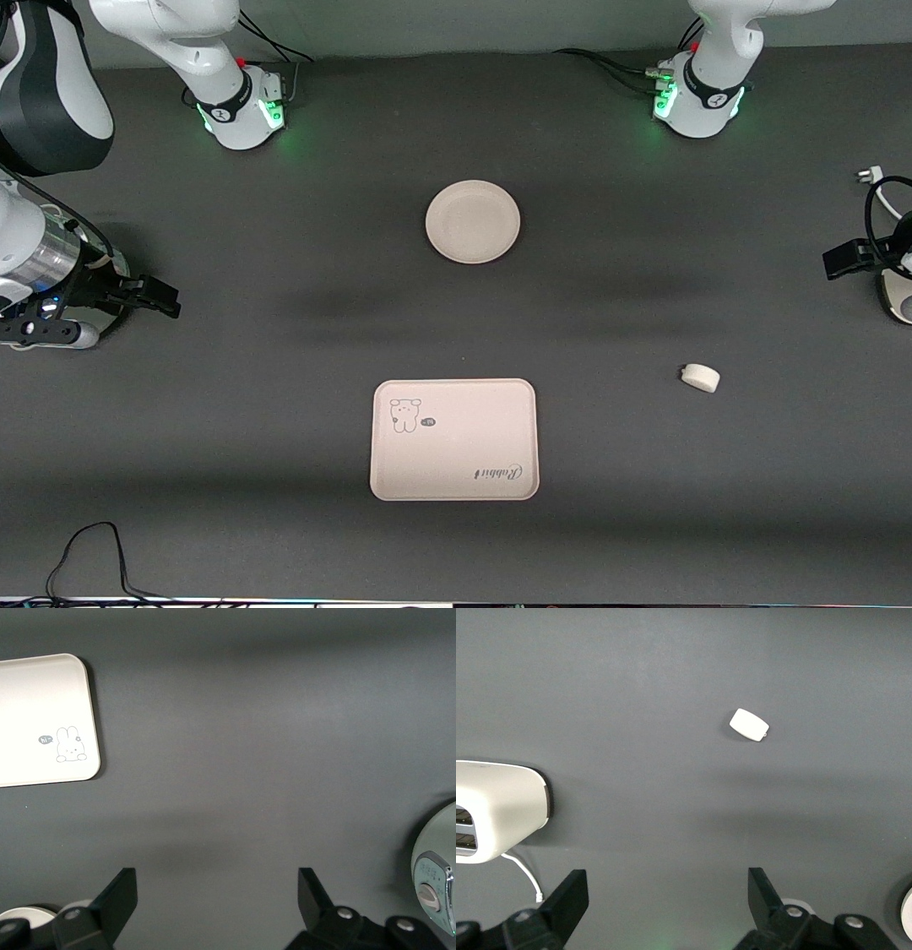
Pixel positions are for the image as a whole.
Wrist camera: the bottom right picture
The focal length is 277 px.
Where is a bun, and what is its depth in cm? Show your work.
Location: (749, 724)
Edge pixels: (733, 716), (766, 736)
Span in pixels = √((766 - 733)² + (736 - 716)²) = 39 px
Actual span ≈ 6.7 cm
Distance = focal length × actual span / span in pixels = 277 × 6.7 / 39 = 47.6 cm
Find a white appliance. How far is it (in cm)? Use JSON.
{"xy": [499, 812], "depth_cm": 42.6}
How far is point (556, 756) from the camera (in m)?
0.543
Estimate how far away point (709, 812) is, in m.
0.547
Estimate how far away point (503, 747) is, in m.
0.548
